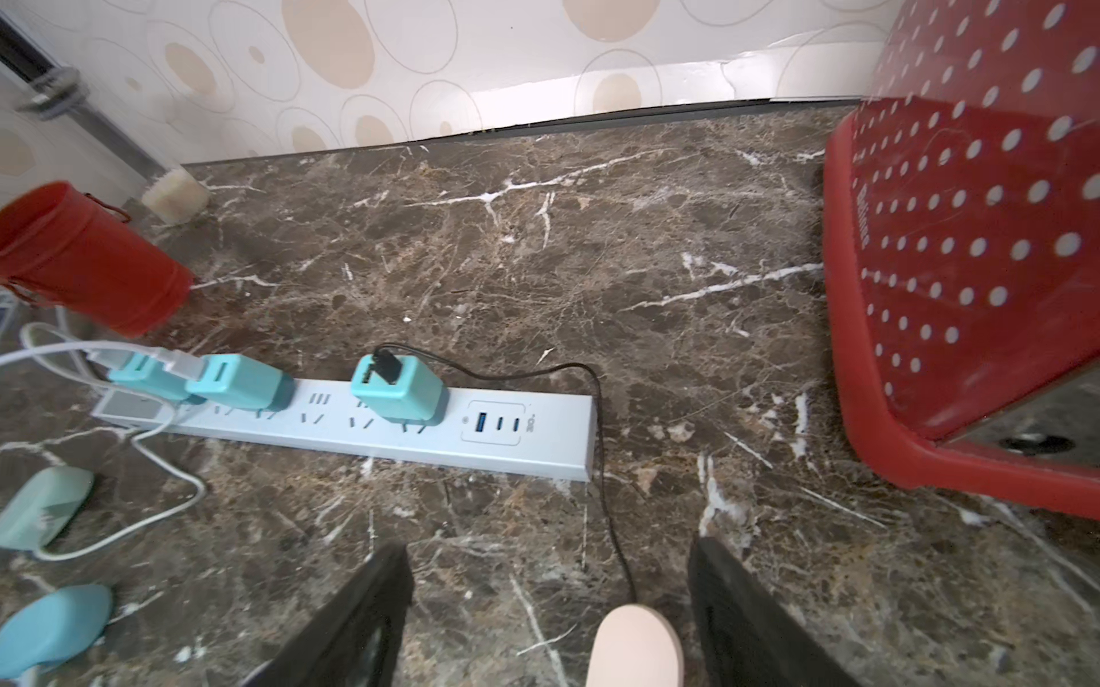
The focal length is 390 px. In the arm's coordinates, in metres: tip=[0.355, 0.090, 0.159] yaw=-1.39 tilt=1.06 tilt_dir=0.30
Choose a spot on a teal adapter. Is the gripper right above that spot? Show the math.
Teal adapter: pixel (238, 382)
Going straight down, the gripper lands at: (604, 590)
Gap right in the picture: about -0.230 m
Gap up in the picture: about 0.109 m
Picture right, in the arm's axes = (cos(yaw), sin(yaw)) = (cos(-1.39), sin(-1.39)) = (0.180, -0.984)
Picture up, in the arm's axes = (-sin(yaw), cos(yaw)) = (0.984, 0.180)
Move = gap right * picture right + gap up * picture up = -0.230 * (0.180, -0.984) + 0.109 * (0.984, 0.180) = (0.066, 0.246) m
New position = tip + move = (0.355, 0.090) + (0.066, 0.246) = (0.421, 0.336) m
Distance to move = sqrt(0.066^2 + 0.246^2) = 0.255 m
Lined up (within 0.02 m)? 0.255 >= 0.02, so no
